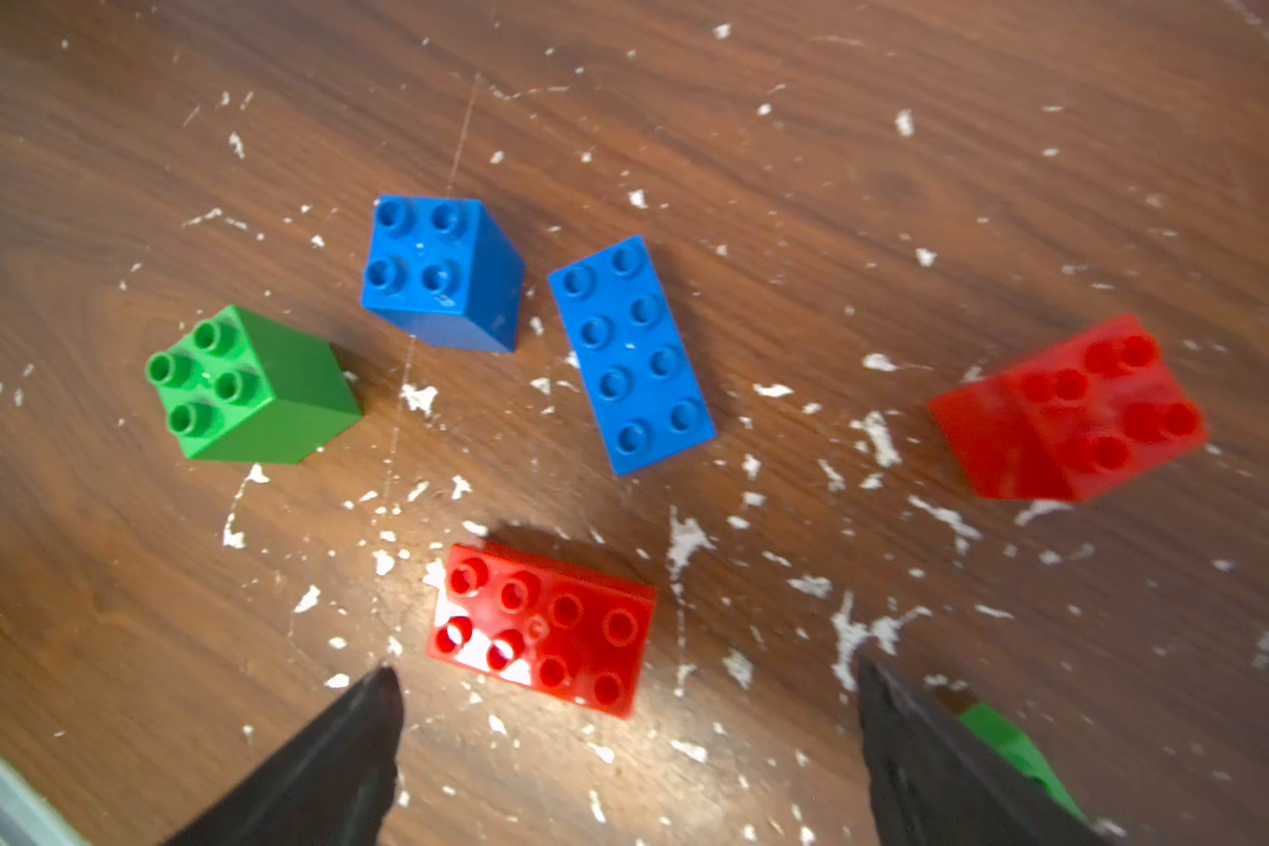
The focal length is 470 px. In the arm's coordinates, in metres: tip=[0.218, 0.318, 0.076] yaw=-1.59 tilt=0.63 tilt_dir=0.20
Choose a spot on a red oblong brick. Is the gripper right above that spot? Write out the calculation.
Red oblong brick: pixel (541, 629)
Going straight down, the gripper lands at: (637, 641)
Gap right in the image ~ -0.028 m
Gap up in the image ~ 0.001 m
Image right, in the arm's axes = (cos(yaw), sin(yaw)) = (cos(-1.59), sin(-1.59)) = (-0.019, -1.000)
Image up, in the arm's axes = (-sin(yaw), cos(yaw)) = (1.000, -0.019)
Move = gap right * image right + gap up * image up = -0.028 * (-0.019, -1.000) + 0.001 * (1.000, -0.019) = (0.002, 0.028) m
Goal = tip + move = (0.218, 0.318) + (0.002, 0.028) = (0.220, 0.346) m
Distance to move = sqrt(0.002**2 + 0.028**2) = 0.028 m
Lined up (within 0.02 m)? 0.028 >= 0.02, so no
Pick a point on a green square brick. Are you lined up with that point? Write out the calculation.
Green square brick: pixel (248, 385)
Going straight down, the gripper lands at: (637, 641)
Gap right in the image ~ -0.109 m
Gap up in the image ~ 0.066 m
Image right, in the arm's axes = (cos(yaw), sin(yaw)) = (cos(-1.59), sin(-1.59)) = (-0.019, -1.000)
Image up, in the arm's axes = (-sin(yaw), cos(yaw)) = (1.000, -0.019)
Move = gap right * image right + gap up * image up = -0.109 * (-0.019, -1.000) + 0.066 * (1.000, -0.019) = (0.068, 0.108) m
Goal = tip + move = (0.218, 0.318) + (0.068, 0.108) = (0.286, 0.426) m
Distance to move = sqrt(0.068**2 + 0.108**2) = 0.128 m
Lined up (within 0.02 m)? 0.128 >= 0.02, so no
